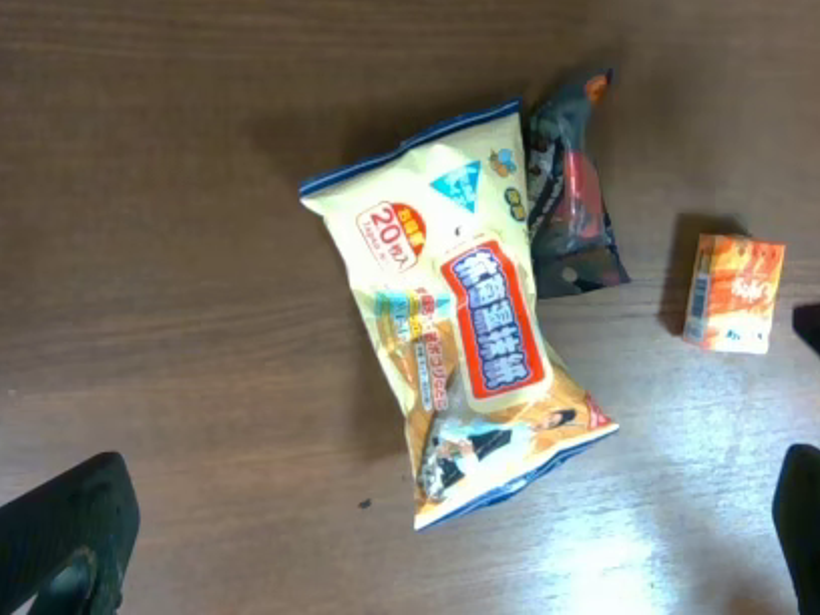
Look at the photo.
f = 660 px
the snack bag at (x=421, y=210) L-R distance from jaws = Left: 0.9 in
the packet at (x=571, y=236) offset from gripper (L/R) = Right: 2.6 in
camera depth of the snack bag at (x=421, y=210) = 14.1 in
jaw tips to the packet at (x=571, y=236) forward along the gripper's pointing direction = 11.1 in
